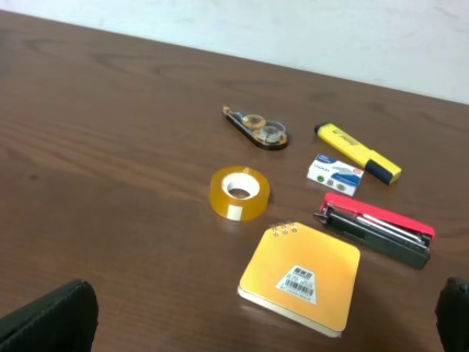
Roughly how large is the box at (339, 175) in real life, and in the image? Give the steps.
Actual span ≈ 5.3 cm
Edges: (312, 164), (359, 184)
Apparent span = √((359 - 312)² + (184 - 164)²) = 51 px
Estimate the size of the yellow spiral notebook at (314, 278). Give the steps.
Actual span ≈ 7.8 cm
Edges: (255, 252), (351, 295)
Apparent span = √((351 - 255)² + (295 - 252)²) = 105 px
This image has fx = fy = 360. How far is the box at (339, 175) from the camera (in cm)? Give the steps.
Depth = focal length · actual span / apparent span = 360 · 5.3 / 51 = 37.4 cm
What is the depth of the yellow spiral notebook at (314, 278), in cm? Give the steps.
Depth = focal length · actual span / apparent span = 360 · 7.8 / 105 = 26.7 cm
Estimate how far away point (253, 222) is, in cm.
32.1
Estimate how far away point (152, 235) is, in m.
0.30
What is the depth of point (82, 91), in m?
0.45
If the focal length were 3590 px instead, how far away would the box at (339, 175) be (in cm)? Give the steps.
Depth = focal length · actual span / apparent span = 3590 · 5.3 / 51 = 373.1 cm
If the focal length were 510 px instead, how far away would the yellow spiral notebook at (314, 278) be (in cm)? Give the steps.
Depth = focal length · actual span / apparent span = 510 · 7.8 / 105 = 37.9 cm
